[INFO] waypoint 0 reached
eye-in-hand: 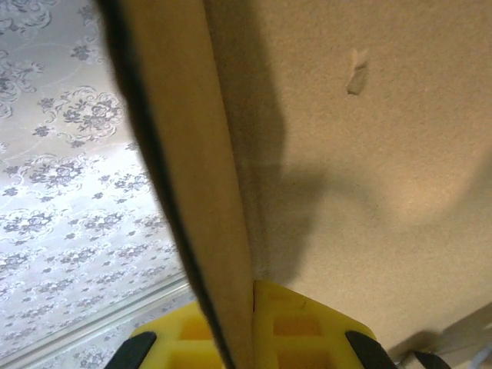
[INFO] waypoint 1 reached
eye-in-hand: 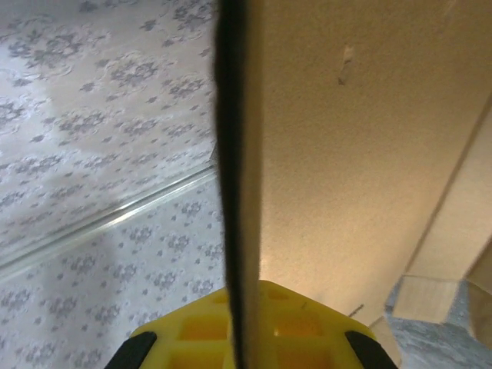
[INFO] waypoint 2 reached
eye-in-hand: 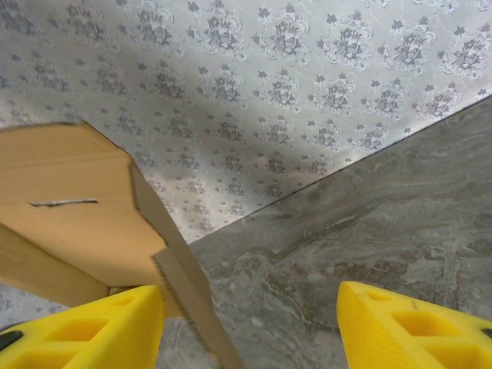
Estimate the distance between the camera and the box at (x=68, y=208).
26.5 cm
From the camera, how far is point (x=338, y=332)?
47.4 cm
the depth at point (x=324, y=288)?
52.4 cm
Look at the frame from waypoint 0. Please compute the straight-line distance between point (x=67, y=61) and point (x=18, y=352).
65.1 cm
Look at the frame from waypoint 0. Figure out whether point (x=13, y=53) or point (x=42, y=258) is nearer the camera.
point (x=13, y=53)
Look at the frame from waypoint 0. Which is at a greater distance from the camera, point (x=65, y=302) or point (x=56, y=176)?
point (x=65, y=302)
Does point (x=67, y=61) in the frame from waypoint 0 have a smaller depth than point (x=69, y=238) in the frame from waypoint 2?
yes
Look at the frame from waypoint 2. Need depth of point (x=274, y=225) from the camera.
67.6 cm
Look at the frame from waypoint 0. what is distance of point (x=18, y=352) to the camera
60.2 cm
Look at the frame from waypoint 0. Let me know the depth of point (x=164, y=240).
53.2 cm
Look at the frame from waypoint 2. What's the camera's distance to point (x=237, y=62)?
42.5 cm
